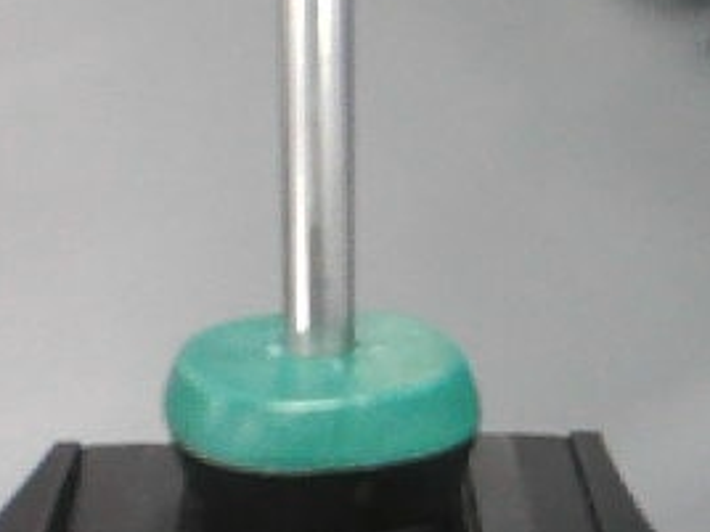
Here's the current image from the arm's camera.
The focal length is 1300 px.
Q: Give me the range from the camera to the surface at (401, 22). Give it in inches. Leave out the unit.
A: 75.0
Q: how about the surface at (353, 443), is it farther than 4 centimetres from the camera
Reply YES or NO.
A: YES
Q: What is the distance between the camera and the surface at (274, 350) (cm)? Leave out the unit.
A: 11.1
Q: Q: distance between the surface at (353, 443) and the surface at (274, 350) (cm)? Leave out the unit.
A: 1.4
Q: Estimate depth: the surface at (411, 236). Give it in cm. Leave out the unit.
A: 161.1
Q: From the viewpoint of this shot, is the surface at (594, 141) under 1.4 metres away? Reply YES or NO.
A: NO
